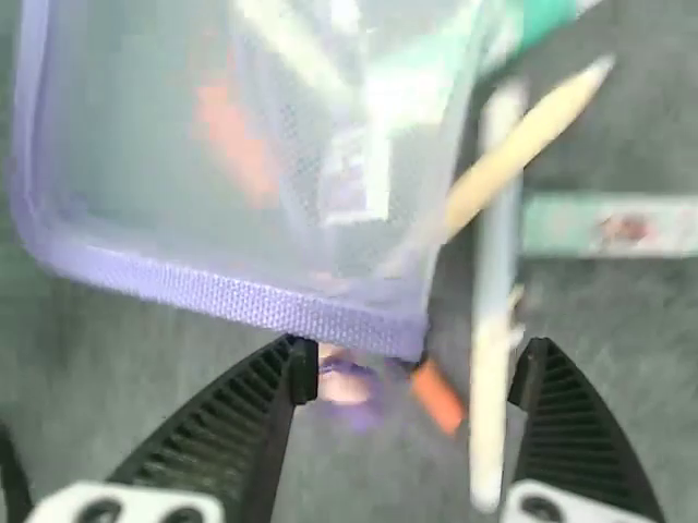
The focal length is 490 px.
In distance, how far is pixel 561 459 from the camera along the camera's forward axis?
85 millimetres

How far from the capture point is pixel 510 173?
14.9 cm

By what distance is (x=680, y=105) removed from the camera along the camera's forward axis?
153 millimetres

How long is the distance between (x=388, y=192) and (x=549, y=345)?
0.065 m

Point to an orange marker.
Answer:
(437,399)

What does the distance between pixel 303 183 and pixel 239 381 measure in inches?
2.86

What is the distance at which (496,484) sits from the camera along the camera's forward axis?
0.174 metres

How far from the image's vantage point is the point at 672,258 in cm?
16.3

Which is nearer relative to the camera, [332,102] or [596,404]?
[596,404]

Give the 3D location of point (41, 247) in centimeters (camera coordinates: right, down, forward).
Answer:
(-8.2, -0.4, 12.7)

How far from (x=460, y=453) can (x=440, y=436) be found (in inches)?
0.40

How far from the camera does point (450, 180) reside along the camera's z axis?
155 millimetres

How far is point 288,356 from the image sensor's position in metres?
0.115

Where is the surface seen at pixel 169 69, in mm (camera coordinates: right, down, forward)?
(-59, -60, 152)

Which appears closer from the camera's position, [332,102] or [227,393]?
[227,393]

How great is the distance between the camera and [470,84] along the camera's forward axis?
14.6 centimetres

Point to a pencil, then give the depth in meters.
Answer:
(524, 131), 0.145 meters

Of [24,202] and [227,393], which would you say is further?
[24,202]

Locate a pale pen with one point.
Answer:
(492, 326)

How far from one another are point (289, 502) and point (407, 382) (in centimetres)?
6.6
